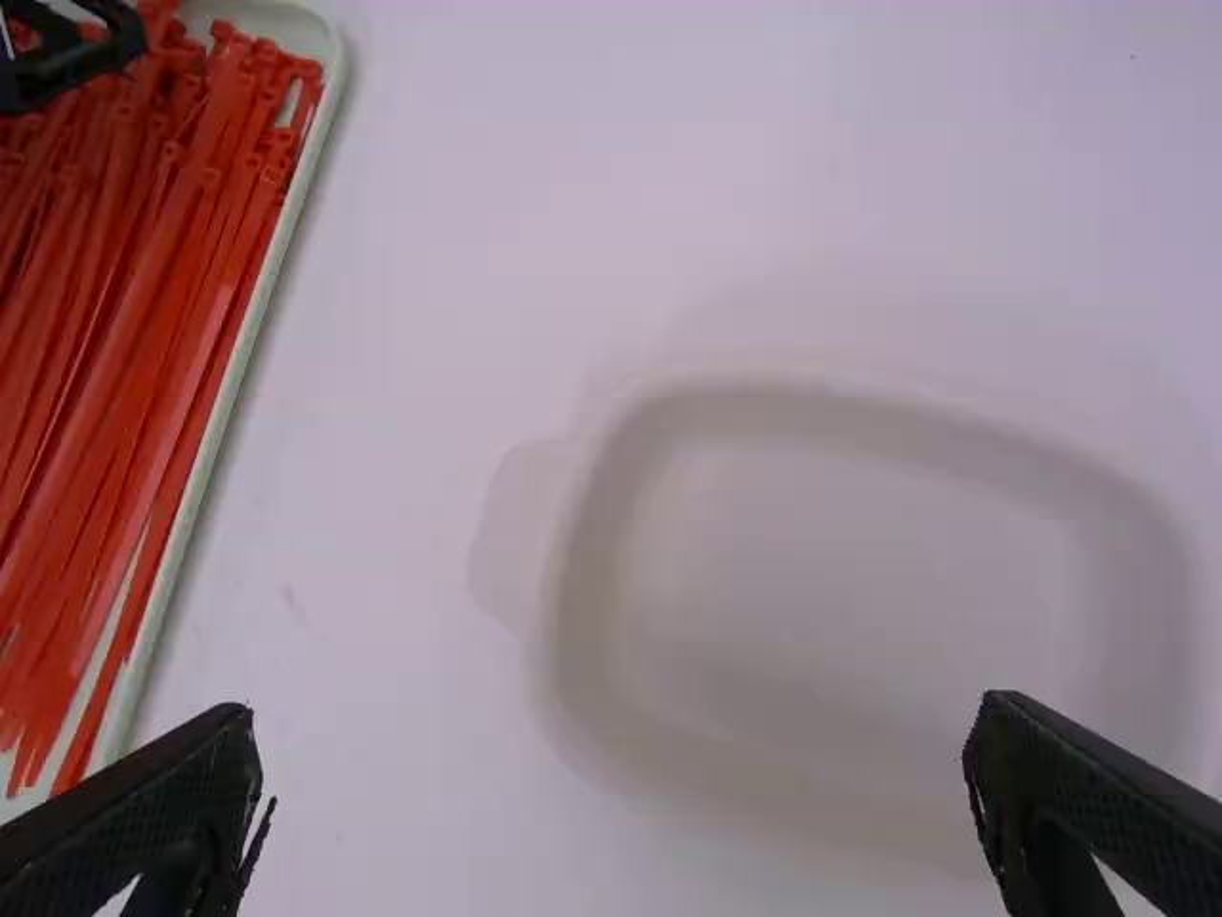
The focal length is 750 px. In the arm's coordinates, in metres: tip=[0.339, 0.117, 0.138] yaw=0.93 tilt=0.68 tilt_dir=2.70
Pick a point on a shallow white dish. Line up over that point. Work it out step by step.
Shallow white dish: pixel (860, 575)
Spot straight below the gripper: (697, 671)
Error right in the image ≈ 0.057 m
Error up in the image ≈ 0.032 m
Image right, in the arm's axes = (cos(yaw), sin(yaw)) = (cos(0.93), sin(0.93)) = (0.598, 0.802)
Image up, in the arm's axes = (-sin(yaw), cos(yaw)) = (-0.802, 0.598)
Move = error right * image right + error up * image up = 0.057 * (0.598, 0.802) + 0.032 * (-0.802, 0.598) = (0.008, 0.065) m
Goal = tip + move = (0.339, 0.117) + (0.008, 0.065) = (0.347, 0.182) m
Distance to move = sqrt(0.008^2 + 0.065^2) = 0.065 m
Lined up before the move (within 0.02 m)? 0.065 >= 0.02, so no
